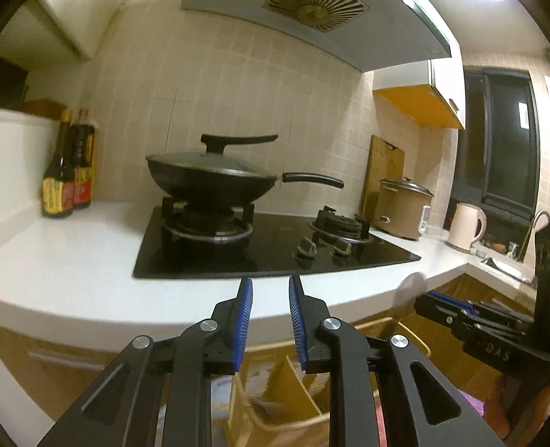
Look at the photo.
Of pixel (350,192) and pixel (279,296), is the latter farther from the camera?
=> no
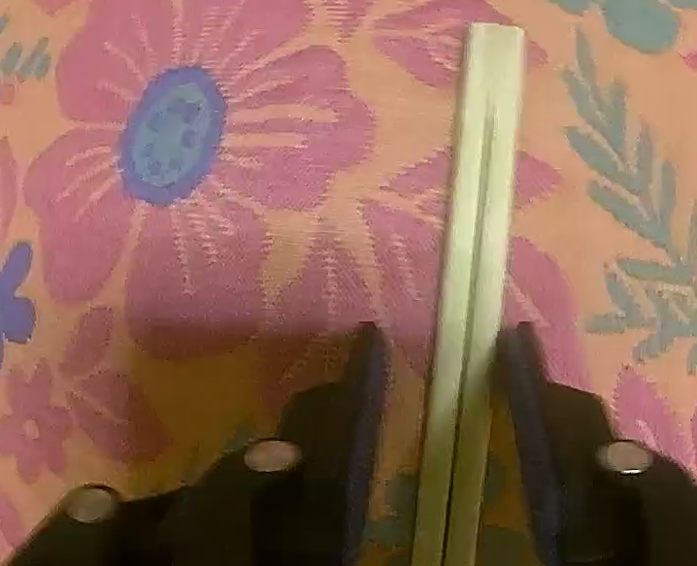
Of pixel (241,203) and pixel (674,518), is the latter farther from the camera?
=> no
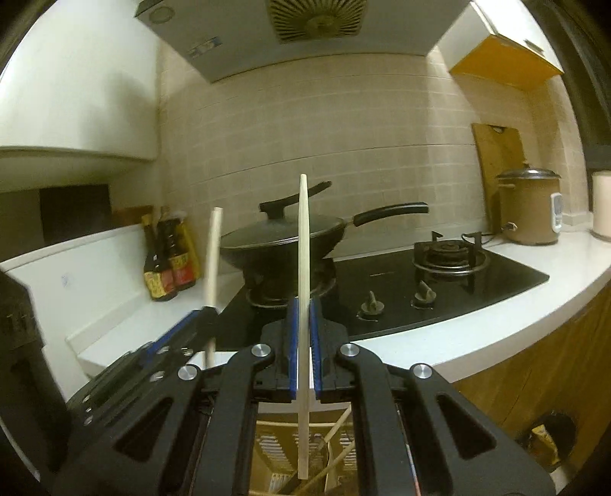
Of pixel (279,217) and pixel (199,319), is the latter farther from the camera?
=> no
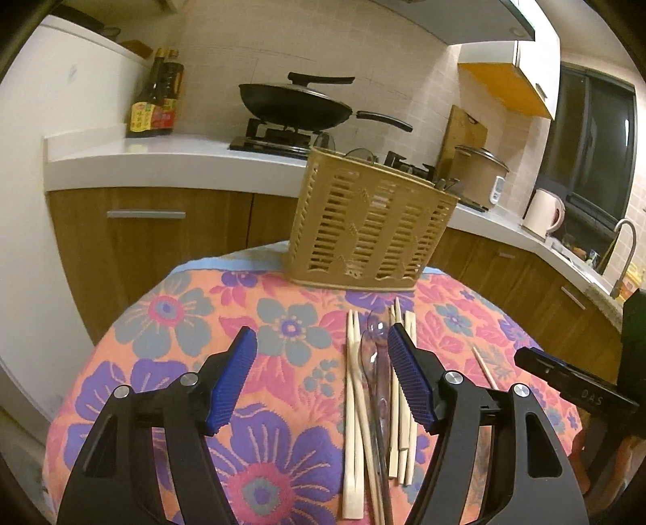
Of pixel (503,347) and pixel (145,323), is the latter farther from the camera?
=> no
